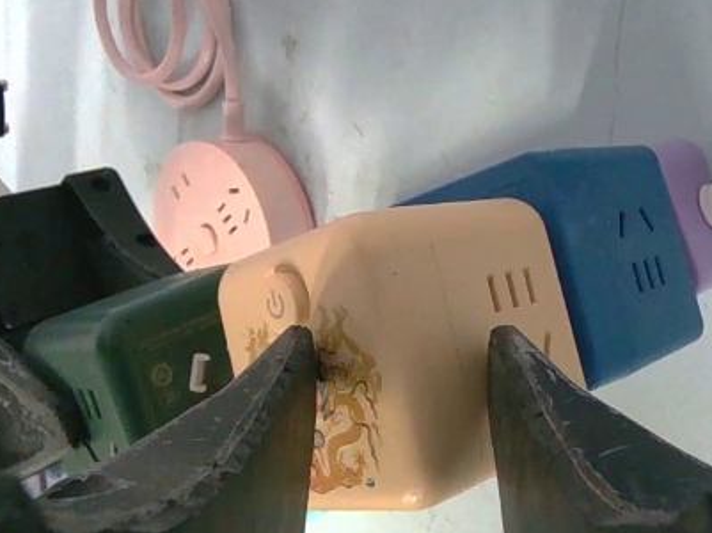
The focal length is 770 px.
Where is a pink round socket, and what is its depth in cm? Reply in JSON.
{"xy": [229, 194], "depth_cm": 36.5}
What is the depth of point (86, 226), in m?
0.292
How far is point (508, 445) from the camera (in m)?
0.114
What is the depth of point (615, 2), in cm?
25.2
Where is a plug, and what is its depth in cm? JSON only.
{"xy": [595, 190], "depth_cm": 19.5}
